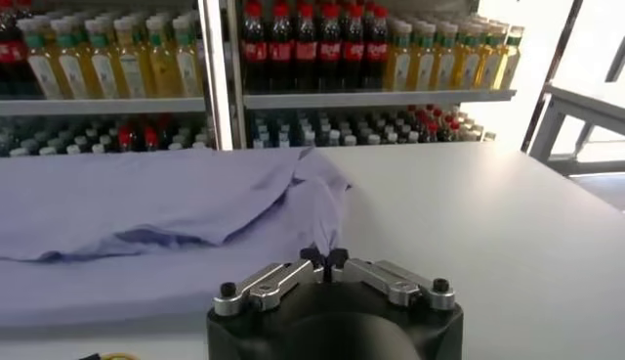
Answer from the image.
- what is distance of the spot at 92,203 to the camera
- The z-distance from the camera to the spot at 92,203 is 0.338 m.
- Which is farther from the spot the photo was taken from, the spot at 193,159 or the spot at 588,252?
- Of the spot at 193,159 and the spot at 588,252, the one with the larger depth is the spot at 193,159.
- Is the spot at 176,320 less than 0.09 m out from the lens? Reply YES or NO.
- NO
